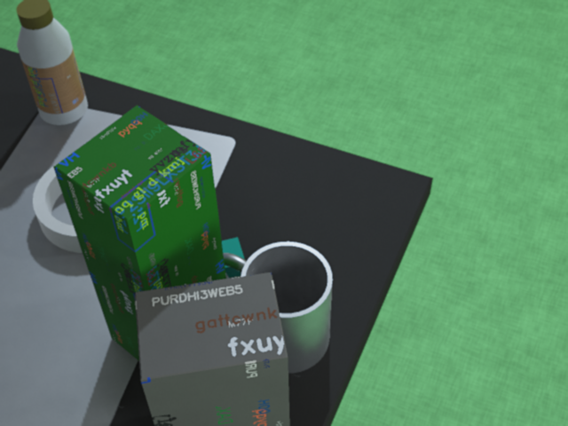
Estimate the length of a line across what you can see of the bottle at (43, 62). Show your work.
Physical size ≈ 4.8 cm
Endpoints: (24, 68), (74, 53)
Size in the image = sqrt((74 - 24)^2 + (68 - 53)^2) = 52 px
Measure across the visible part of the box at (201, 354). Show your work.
Physical size ≈ 8.4 cm
Endpoints: (139, 359), (285, 348)
Size in the image = sqrt((285 - 139)^2 + (359 - 348)^2) = 146 px
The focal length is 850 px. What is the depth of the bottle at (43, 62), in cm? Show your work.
Distance = focal length * physical size / size in the image = 850 * 4.8 / 52 = 78.5 cm
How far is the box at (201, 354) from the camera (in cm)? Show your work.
Distance = focal length * physical size / size in the image = 850 * 8.4 / 146 = 48.9 cm
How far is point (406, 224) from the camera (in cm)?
75.7
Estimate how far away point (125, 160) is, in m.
0.526
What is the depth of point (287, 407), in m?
0.540
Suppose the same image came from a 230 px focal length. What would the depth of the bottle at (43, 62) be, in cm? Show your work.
Distance = focal length * physical size / size in the image = 230 * 4.8 / 52 = 21.2 cm
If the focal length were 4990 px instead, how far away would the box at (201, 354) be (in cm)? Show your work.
Distance = focal length * physical size / size in the image = 4990 * 8.4 / 146 = 287.1 cm
